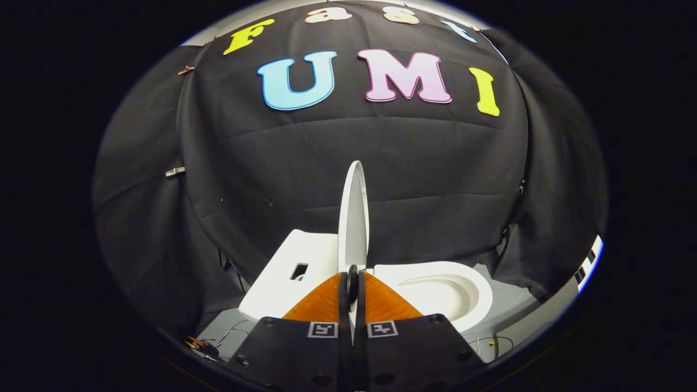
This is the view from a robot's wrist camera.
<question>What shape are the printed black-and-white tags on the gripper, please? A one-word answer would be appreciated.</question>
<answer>Square</answer>
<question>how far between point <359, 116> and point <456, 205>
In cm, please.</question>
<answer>62.7 centimetres</answer>
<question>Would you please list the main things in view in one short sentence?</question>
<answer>I can see a black cloth with colourful letters, a white block, an upright white lid, a white bowl-like piece and a black and orange gripper.</answer>
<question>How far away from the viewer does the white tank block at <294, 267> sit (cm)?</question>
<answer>37.8 centimetres</answer>
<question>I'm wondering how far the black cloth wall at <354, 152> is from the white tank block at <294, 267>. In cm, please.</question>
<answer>49.9 centimetres</answer>
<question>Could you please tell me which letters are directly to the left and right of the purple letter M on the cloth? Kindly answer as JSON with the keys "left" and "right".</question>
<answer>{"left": "blue letter U", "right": "yellow letter I"}</answer>
